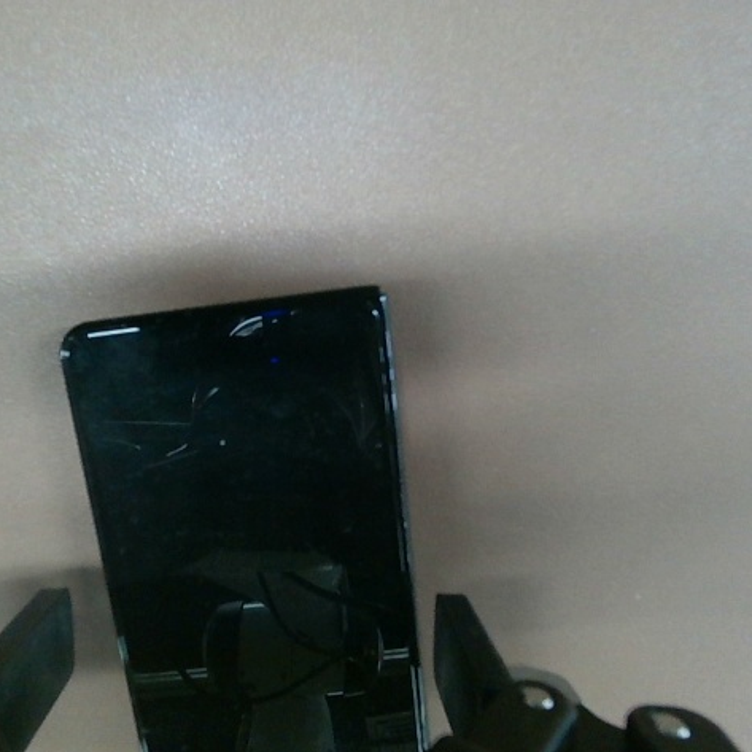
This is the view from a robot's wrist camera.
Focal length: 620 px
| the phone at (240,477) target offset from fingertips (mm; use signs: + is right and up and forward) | -2, +44, -32 |
